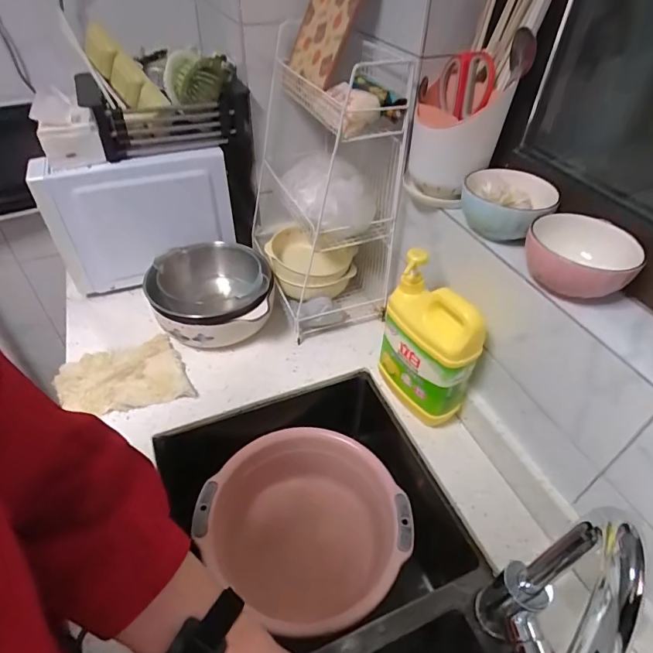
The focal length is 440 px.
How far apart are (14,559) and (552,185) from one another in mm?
619

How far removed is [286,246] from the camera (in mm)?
922

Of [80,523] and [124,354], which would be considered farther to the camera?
[124,354]

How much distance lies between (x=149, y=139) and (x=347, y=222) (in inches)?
15.68

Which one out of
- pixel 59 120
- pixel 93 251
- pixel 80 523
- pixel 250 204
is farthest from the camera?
pixel 250 204

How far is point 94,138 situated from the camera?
734mm

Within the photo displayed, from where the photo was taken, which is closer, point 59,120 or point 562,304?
point 562,304

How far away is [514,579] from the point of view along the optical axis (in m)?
0.459

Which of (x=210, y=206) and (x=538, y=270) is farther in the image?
(x=210, y=206)

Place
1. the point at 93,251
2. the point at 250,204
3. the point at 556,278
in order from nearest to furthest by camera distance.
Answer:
the point at 556,278 < the point at 93,251 < the point at 250,204

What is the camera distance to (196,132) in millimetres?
789

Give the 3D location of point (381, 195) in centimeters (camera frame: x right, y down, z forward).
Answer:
(9.7, -22.9, 76.4)

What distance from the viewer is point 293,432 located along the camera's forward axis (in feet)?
2.594

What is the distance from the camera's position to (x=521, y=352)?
55.0 cm

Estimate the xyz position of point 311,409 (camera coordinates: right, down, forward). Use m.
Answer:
(-0.027, 0.150, 0.786)

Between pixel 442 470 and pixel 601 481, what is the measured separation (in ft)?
0.678

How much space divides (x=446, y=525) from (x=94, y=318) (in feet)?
2.491

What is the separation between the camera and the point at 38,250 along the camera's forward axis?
1213 millimetres

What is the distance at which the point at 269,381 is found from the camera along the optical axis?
74.0 centimetres

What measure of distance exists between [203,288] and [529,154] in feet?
1.957

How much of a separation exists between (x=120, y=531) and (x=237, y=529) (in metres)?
0.551

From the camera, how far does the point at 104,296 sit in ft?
2.955

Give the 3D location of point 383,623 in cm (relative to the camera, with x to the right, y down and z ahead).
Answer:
(6.6, 34.7, 50.9)
